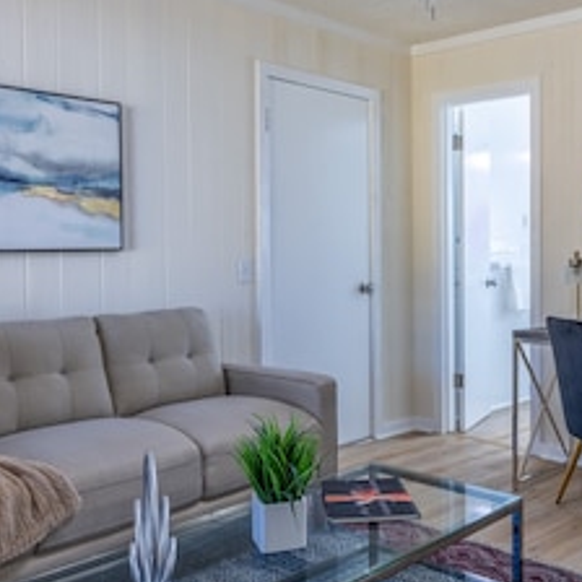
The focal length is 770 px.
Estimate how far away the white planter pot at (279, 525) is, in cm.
193.6
